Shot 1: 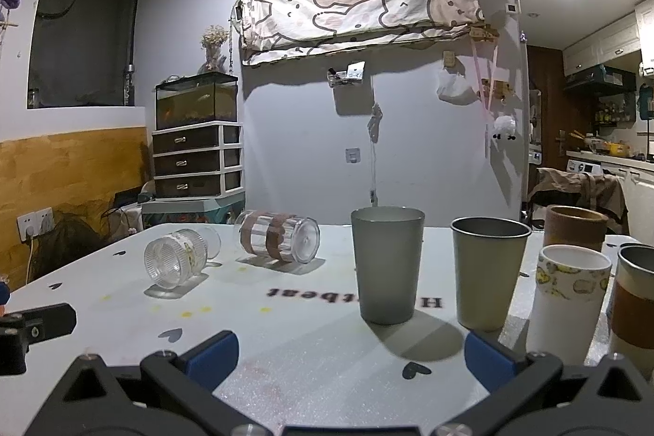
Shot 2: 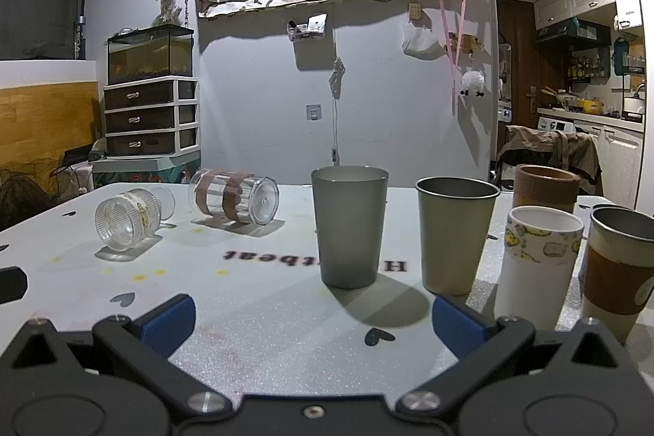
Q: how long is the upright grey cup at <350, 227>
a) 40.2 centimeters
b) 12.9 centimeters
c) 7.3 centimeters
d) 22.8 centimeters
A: b
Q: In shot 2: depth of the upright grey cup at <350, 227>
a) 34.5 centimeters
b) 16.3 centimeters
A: a
